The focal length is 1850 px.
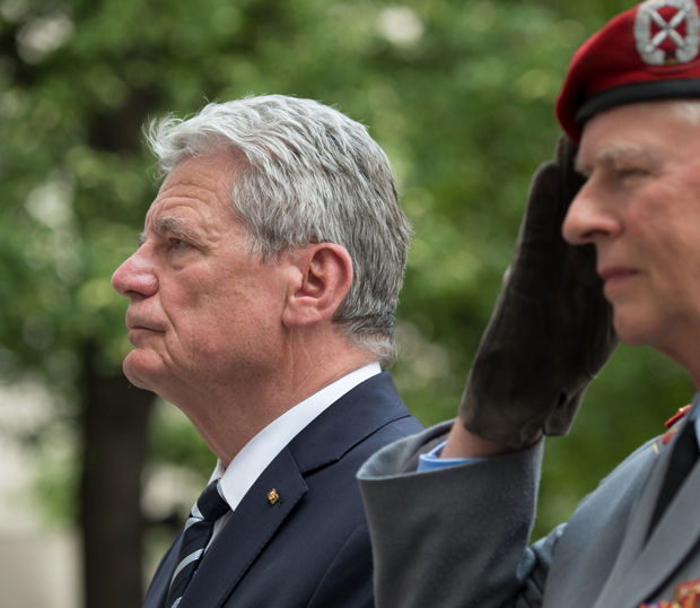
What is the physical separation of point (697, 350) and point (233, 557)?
198 centimetres

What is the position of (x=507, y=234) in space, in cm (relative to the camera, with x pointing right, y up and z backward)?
(128, 56, -1506)

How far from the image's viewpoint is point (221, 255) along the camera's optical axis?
15.5 feet

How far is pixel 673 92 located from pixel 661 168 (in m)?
0.10

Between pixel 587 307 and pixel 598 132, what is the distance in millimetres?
474

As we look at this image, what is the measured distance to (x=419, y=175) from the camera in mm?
14117

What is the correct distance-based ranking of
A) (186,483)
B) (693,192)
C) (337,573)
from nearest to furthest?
1. (693,192)
2. (337,573)
3. (186,483)

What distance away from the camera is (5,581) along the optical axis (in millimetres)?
23203

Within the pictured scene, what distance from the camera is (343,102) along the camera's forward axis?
12961 mm

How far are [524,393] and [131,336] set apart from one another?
2.01 meters

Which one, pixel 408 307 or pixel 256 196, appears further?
pixel 408 307

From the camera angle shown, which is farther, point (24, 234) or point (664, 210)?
point (24, 234)

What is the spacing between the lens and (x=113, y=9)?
39.7 feet

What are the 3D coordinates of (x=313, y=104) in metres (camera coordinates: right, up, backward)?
(-0.10, 0.55, -5.14)

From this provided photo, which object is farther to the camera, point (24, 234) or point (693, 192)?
point (24, 234)

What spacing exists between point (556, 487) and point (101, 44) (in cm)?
625

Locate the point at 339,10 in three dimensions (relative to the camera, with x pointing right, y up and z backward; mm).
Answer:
(-79, 2170, -13727)

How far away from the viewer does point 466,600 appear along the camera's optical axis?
310cm

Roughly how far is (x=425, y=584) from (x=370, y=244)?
1.97 meters

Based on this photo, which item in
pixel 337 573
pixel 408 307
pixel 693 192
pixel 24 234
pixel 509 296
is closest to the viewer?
pixel 693 192

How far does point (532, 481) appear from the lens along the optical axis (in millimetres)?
3160

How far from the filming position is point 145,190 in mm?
12758

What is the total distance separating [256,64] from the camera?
510 inches
